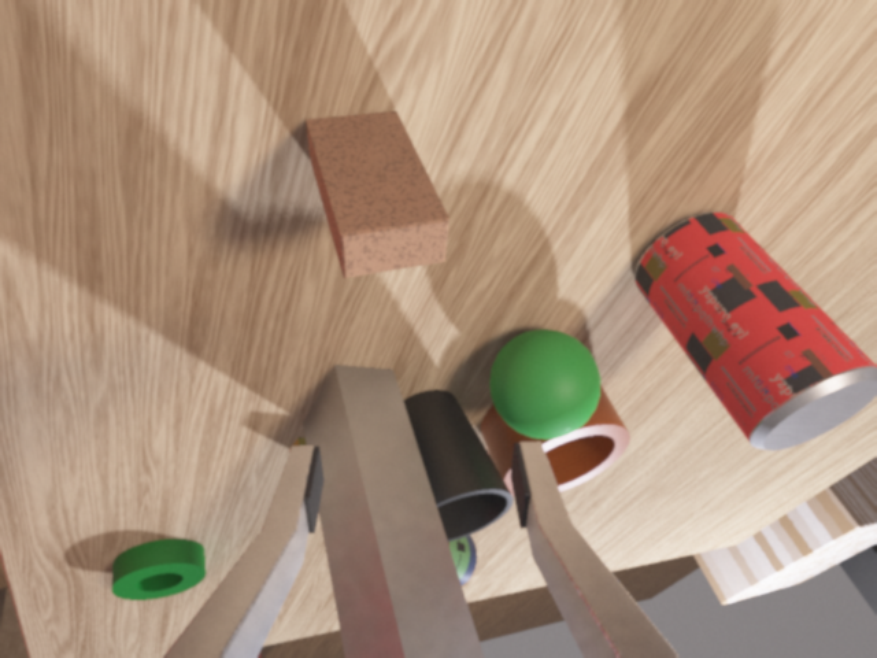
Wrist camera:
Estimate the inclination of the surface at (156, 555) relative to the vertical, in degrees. 0°
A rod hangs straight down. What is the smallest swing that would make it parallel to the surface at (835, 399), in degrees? 90°
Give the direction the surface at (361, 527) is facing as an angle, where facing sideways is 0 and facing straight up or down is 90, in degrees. 0°
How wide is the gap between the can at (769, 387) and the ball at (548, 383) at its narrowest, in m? 0.045 m
